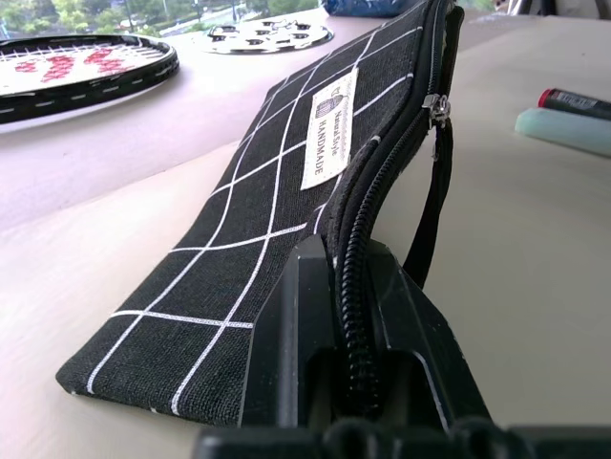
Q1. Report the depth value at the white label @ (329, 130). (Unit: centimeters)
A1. Maybe 15.1 centimeters.

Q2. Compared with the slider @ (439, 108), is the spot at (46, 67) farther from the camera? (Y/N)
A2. Y

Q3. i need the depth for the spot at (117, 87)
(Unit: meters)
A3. Looks like 0.291 meters.

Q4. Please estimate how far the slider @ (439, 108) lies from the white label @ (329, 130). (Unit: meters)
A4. I get 0.051 meters.

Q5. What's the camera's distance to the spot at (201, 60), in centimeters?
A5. Roughly 41.3 centimeters.

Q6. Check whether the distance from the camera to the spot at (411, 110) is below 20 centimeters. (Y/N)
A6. Y

